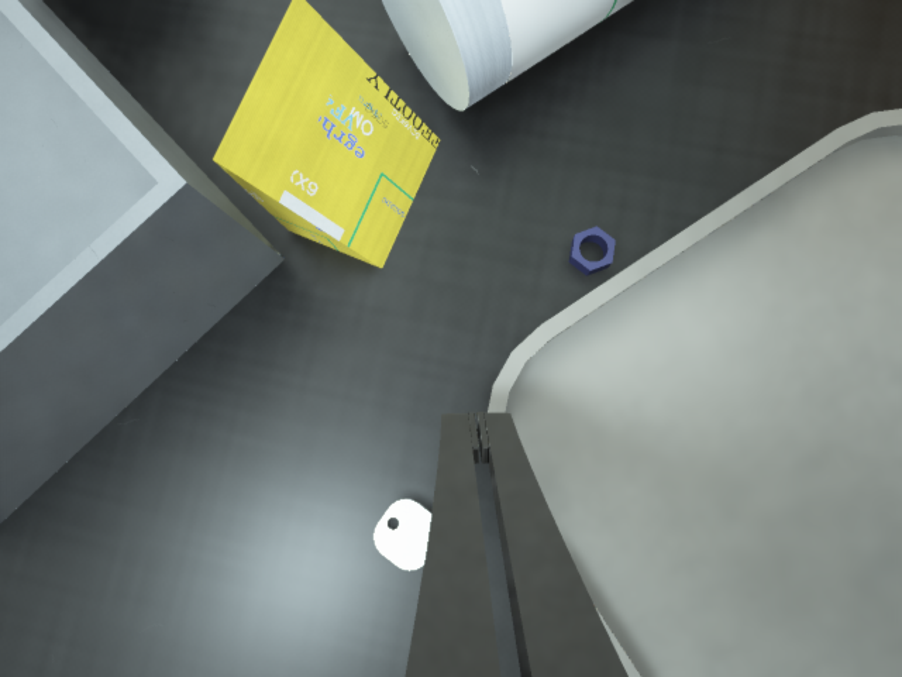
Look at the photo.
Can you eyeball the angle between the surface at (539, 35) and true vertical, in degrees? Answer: around 8 deg
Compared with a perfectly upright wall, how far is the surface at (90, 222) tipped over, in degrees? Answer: around 90 deg
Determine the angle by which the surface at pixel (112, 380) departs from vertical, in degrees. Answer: around 0 deg
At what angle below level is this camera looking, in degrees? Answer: around 81 deg
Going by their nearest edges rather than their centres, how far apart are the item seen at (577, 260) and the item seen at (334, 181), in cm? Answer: around 5.5cm
